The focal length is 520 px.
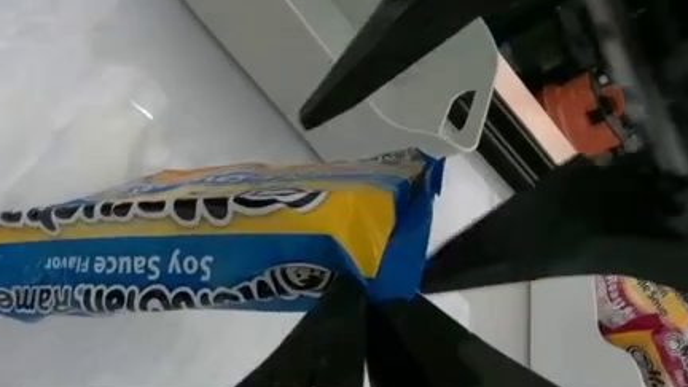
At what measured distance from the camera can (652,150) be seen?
15.2 centimetres

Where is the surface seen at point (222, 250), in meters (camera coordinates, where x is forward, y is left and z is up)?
(0.112, 0.027, -0.013)

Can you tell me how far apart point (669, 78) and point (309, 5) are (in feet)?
0.894

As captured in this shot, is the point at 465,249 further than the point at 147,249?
Yes

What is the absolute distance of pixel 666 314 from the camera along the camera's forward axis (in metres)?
0.450

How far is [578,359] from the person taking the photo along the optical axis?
0.389 metres

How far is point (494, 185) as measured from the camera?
1.583 feet

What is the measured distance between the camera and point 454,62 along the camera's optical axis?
0.369m

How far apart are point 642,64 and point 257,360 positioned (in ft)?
0.628

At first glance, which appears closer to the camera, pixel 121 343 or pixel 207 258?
pixel 207 258

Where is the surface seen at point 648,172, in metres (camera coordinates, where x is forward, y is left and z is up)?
(0.160, -0.091, 0.006)

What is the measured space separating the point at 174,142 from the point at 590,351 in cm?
32.8

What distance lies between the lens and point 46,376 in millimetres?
172

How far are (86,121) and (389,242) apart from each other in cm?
16.5

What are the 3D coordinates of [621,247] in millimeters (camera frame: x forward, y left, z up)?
(151, -78, -15)

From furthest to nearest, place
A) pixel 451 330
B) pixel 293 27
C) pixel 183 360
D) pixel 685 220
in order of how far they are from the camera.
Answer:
pixel 293 27 → pixel 183 360 → pixel 685 220 → pixel 451 330

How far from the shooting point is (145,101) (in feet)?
0.787

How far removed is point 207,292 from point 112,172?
12.9 centimetres

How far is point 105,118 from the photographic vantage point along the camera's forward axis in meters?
0.221

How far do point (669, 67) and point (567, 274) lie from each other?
0.209 feet

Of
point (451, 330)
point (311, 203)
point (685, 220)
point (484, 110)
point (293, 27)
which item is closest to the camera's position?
point (451, 330)

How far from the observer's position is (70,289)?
0.399 feet

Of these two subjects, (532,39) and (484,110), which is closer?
(484,110)
